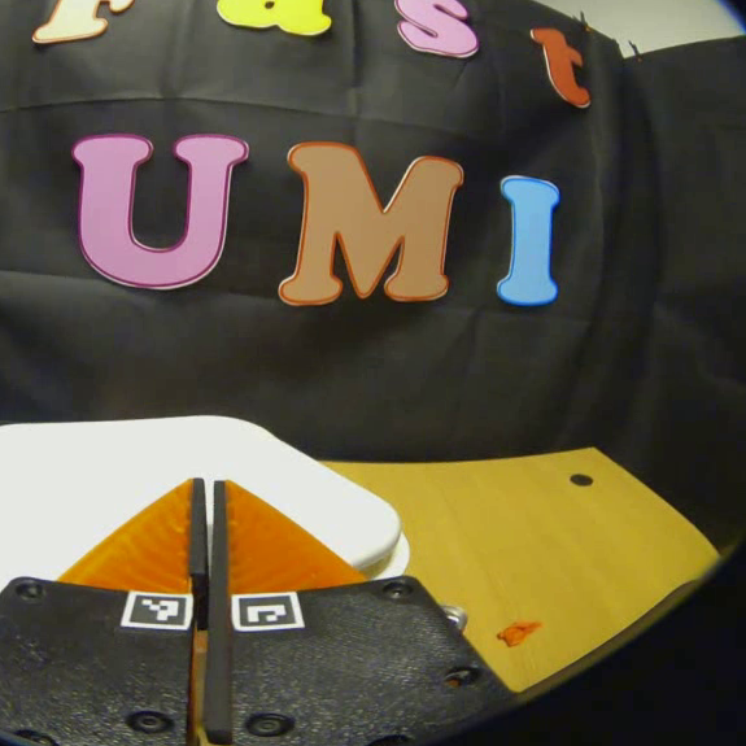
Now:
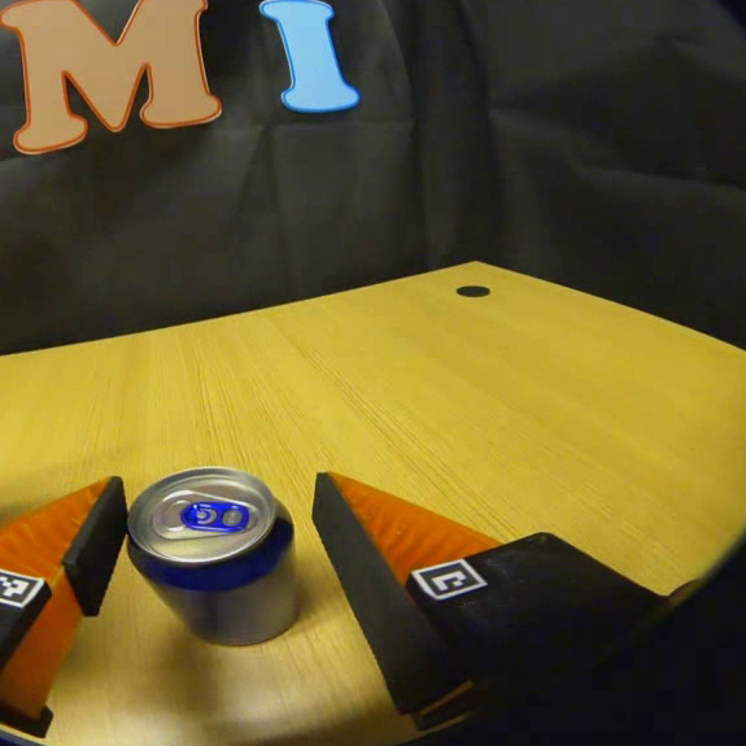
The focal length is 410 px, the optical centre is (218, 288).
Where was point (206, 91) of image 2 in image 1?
[441, 271]
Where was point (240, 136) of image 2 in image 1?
[454, 317]
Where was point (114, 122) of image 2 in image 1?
[363, 289]
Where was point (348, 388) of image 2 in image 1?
[479, 555]
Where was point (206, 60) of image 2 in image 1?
[449, 239]
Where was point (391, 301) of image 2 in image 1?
[522, 480]
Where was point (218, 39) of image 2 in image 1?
[462, 217]
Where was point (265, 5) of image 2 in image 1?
[505, 183]
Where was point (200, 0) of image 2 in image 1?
[458, 173]
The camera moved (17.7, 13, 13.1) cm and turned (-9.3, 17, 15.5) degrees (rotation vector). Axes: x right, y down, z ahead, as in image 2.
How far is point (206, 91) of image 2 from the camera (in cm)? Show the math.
Same point in image 1: (441, 271)
Lens distortion: too large to triangulate
Depth by eye ≈ 58.3 cm
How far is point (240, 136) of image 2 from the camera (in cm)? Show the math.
Same point in image 1: (454, 317)
Lens distortion: too large to triangulate
Depth by eye ≈ 62.1 cm
